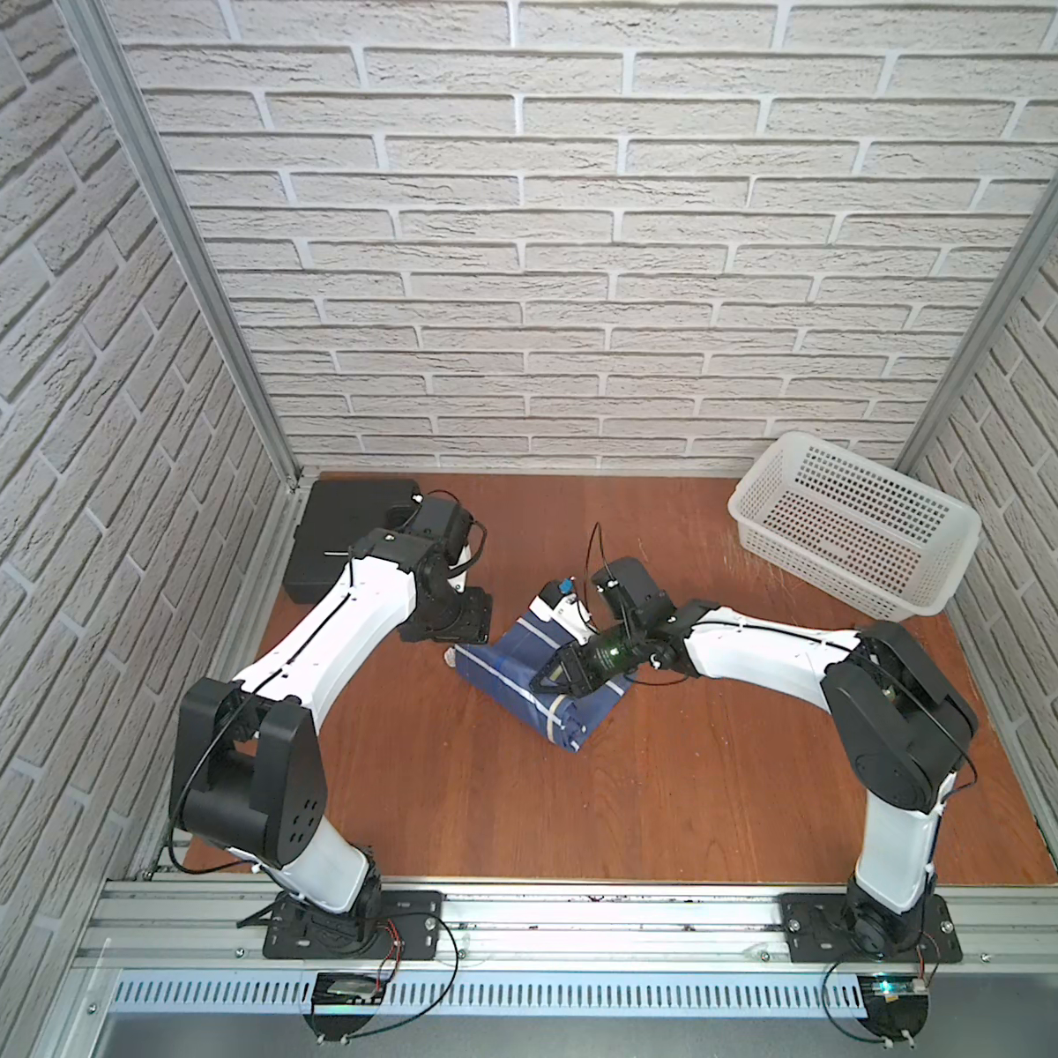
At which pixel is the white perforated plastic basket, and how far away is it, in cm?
(883, 544), 112.0 cm
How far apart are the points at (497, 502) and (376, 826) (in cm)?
59.0
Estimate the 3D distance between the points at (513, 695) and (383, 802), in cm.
22.1
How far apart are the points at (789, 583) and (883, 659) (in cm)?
53.0
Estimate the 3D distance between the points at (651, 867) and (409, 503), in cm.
67.5
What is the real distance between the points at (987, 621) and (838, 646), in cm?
64.9
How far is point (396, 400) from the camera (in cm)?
114.3
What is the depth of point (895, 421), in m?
1.168
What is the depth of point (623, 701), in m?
0.941
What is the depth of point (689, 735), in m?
0.910
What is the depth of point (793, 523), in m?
1.153
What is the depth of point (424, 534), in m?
0.699
